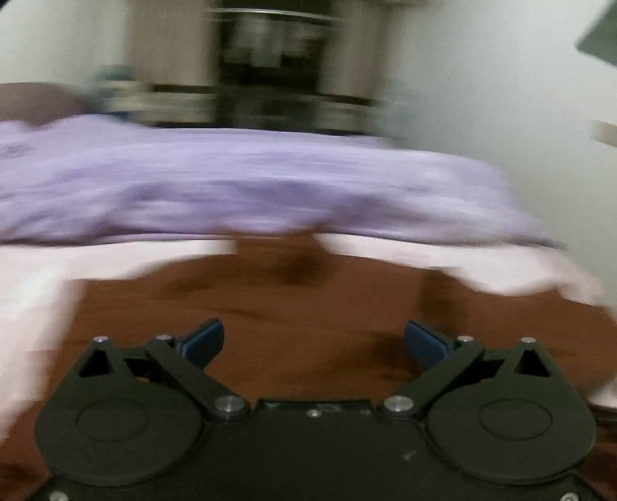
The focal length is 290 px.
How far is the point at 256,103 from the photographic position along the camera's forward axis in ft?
9.114

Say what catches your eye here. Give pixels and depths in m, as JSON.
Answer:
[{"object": "purple quilt", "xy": [247, 185], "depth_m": 0.431}]

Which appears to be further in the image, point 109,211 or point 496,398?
point 109,211

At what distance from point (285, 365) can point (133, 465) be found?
170 mm

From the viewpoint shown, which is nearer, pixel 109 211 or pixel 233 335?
pixel 233 335

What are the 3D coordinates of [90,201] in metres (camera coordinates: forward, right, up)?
(0.348, -0.360, 0.078)

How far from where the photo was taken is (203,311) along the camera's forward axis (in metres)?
0.228

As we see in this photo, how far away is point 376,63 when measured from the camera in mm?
2089

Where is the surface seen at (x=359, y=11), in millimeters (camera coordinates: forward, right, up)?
(1827, 368, 2073)

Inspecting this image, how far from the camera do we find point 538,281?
14.61 inches

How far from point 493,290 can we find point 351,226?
0.235 m

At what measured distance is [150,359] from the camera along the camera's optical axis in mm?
77

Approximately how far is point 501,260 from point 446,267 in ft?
0.444

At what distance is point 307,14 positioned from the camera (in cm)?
219.8

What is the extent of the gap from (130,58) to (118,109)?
491 mm

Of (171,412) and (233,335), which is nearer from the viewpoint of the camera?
(171,412)

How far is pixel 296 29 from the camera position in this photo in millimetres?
2271

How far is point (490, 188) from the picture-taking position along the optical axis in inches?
25.93
